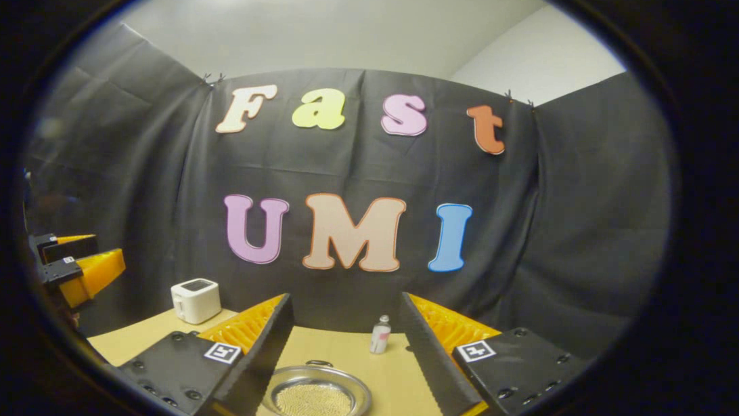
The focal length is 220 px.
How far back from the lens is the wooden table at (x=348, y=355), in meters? 0.600 m.
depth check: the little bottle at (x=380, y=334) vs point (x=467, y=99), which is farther Point (x=467, y=99).
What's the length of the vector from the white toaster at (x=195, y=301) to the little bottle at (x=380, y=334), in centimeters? 66.5 cm.
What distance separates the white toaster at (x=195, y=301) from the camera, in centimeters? 51.2 cm.
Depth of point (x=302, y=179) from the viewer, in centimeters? 80.7 cm.
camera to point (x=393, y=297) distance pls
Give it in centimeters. 79.7 cm.
